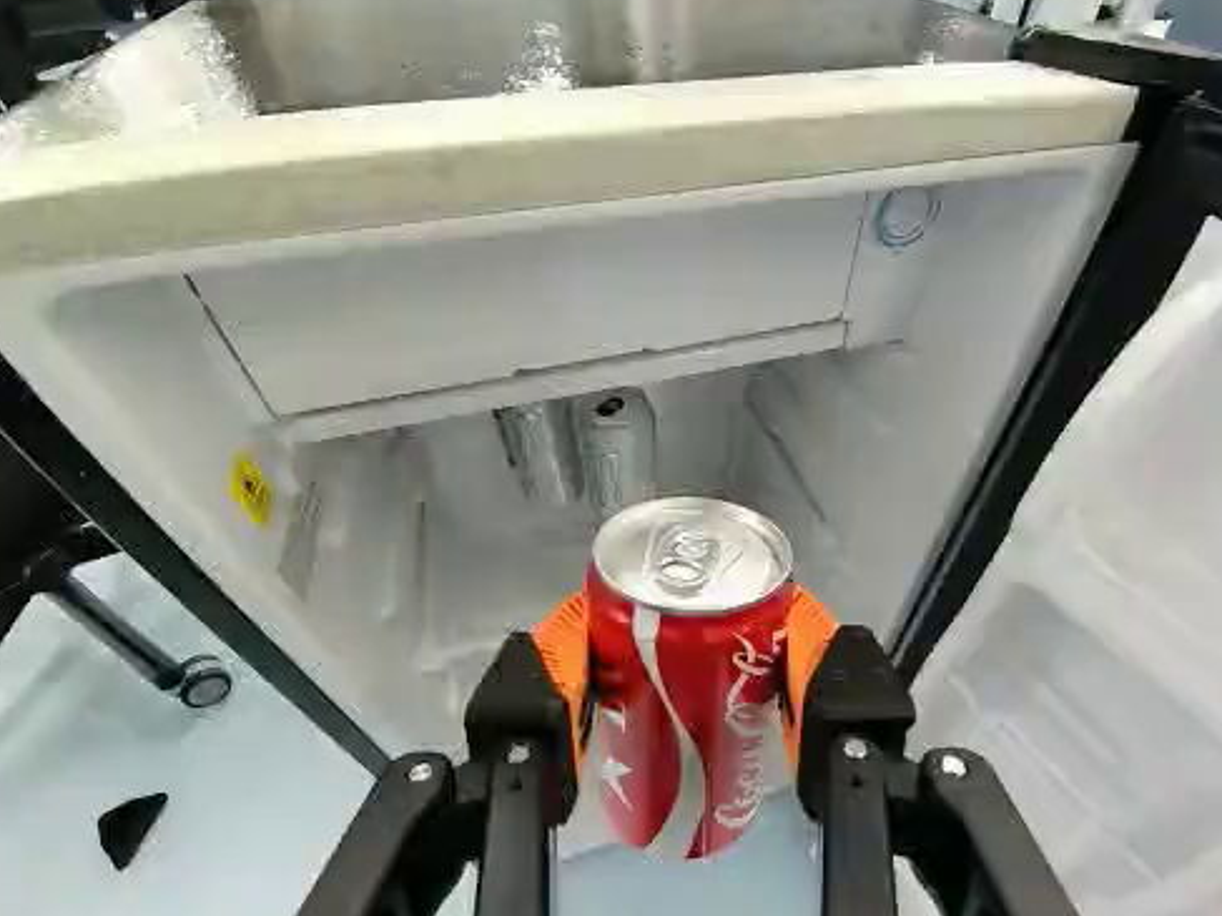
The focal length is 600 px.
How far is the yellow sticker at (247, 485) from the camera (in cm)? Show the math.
Actual span ≈ 3.1 cm
Edge pixels: (231, 464), (270, 516)
Span in the image = √((270 - 231)² + (516 - 464)²) = 65 px
Distance = focal length · actual span / span in the image = 600 · 3.1 / 65 = 28.6 cm
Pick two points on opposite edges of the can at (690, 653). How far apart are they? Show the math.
Actual span ≈ 11.2 cm
Edge pixels: (690, 498), (690, 857)
Span in the image = 857 - 498 = 359 px
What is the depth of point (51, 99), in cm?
22.7
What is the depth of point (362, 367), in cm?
25.7
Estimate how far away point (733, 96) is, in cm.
21.3
